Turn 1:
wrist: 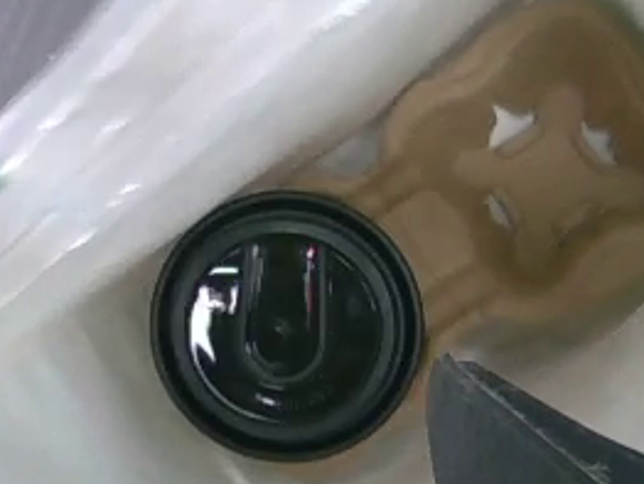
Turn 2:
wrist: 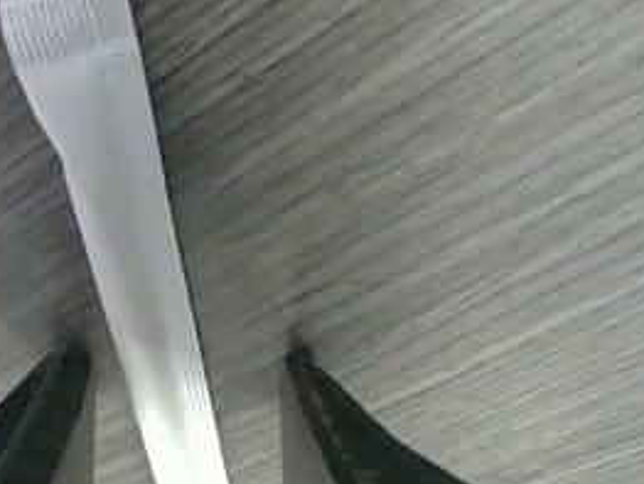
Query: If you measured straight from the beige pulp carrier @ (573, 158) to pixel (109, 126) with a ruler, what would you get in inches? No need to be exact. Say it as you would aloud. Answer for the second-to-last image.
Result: nine inches
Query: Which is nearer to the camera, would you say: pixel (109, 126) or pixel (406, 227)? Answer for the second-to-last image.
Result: pixel (109, 126)
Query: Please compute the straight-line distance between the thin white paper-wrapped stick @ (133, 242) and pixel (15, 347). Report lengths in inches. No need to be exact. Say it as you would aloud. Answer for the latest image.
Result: one inch
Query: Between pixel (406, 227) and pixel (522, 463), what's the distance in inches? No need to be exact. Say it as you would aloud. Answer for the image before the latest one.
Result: ten inches
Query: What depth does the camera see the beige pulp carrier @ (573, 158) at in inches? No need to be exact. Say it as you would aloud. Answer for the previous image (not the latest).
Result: fourteen inches
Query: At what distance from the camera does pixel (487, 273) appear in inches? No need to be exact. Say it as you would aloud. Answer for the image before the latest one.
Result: fourteen inches
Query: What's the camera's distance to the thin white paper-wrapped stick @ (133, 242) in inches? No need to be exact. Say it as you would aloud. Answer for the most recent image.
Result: five inches
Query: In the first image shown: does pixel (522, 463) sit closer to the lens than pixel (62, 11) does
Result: yes
